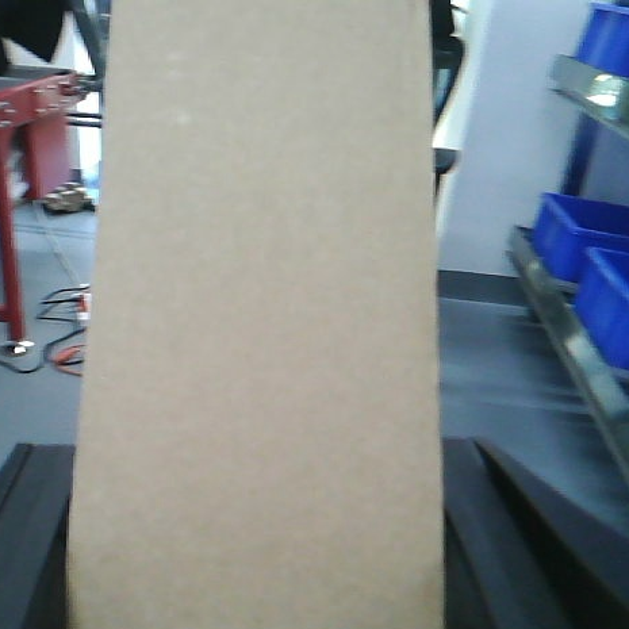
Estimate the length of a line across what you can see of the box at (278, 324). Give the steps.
Actual size: about 4.3 cm
Opposite edges: (92, 324), (437, 324)
Size in pixels = 437 - 92 = 345 px
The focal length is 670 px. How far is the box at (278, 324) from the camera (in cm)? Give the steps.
Distance = focal length * actual size / size in pixels = 670 * 4.3 / 345 = 8.4 cm
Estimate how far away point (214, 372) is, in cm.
8.2
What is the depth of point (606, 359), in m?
1.454
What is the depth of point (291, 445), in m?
0.081
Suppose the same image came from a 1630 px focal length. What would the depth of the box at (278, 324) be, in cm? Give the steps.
Distance = focal length * actual size / size in pixels = 1630 * 4.3 / 345 = 20.3 cm
